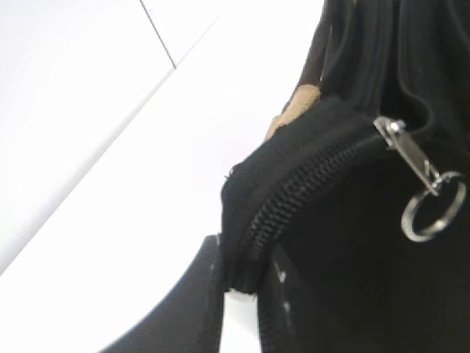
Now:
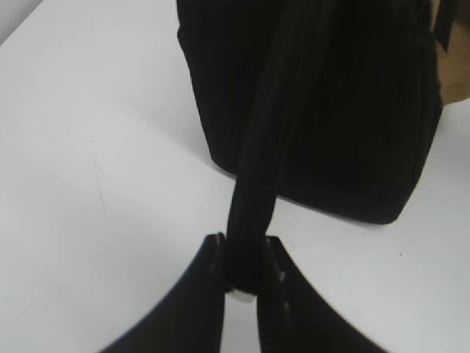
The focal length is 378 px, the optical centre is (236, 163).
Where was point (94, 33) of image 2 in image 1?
[76, 201]
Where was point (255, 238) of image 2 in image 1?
on the gripper
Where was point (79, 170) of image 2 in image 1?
out of view
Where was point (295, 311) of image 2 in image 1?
on the gripper
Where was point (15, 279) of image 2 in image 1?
out of view
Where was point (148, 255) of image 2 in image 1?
out of view
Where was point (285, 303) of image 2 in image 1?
on the gripper
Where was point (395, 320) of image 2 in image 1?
out of view
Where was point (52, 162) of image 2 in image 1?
out of view
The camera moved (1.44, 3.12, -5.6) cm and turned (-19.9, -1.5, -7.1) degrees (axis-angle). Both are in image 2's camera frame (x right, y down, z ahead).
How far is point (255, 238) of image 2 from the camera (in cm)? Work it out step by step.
In image 1: it moves with the camera, so can't triangulate
Depth ~ 10.9 cm
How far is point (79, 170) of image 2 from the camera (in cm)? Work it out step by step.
In image 1: out of view, so can't triangulate
Depth ~ 35.1 cm
